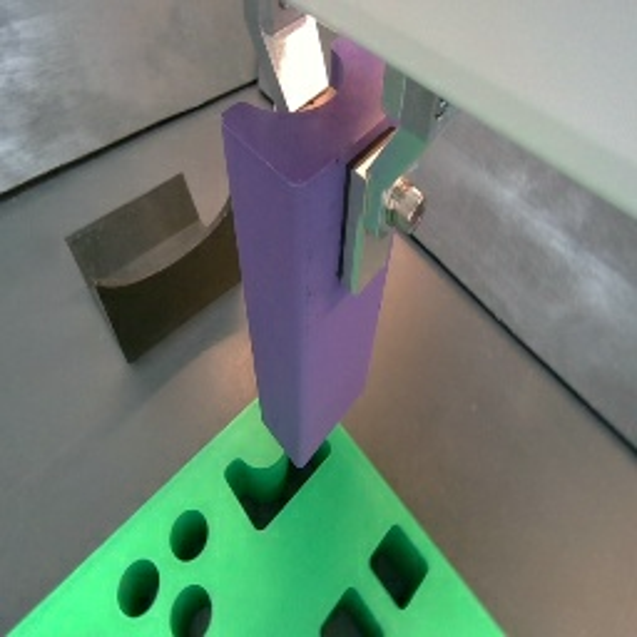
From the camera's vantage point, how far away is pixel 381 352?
353mm

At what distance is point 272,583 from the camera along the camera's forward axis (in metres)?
0.214

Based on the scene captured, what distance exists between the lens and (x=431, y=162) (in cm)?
41.6

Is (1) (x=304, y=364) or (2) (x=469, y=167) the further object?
(2) (x=469, y=167)

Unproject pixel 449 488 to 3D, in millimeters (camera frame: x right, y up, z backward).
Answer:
(106, -97, -298)

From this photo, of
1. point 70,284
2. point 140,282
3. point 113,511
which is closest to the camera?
point 113,511

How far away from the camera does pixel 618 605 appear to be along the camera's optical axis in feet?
0.870

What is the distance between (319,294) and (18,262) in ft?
1.212

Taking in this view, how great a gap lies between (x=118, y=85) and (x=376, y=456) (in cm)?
43.2

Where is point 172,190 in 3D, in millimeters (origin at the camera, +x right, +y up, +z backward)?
(-138, 99, -390)

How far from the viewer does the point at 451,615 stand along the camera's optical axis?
0.212 meters

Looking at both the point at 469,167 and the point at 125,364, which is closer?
the point at 125,364

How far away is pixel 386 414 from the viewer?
325mm

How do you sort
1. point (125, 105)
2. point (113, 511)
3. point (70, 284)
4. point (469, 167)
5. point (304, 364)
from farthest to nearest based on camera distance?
point (125, 105)
point (469, 167)
point (70, 284)
point (113, 511)
point (304, 364)

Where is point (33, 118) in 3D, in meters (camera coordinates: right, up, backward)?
(-0.301, 0.165, -0.419)

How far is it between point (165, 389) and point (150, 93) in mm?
312

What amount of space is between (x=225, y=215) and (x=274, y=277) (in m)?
0.197

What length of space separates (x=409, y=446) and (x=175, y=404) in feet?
0.628

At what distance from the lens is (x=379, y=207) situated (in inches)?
5.17

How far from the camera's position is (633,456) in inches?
12.51

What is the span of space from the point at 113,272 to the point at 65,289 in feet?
0.155

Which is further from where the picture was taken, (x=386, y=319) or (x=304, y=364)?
(x=386, y=319)

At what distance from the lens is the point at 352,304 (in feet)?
0.575
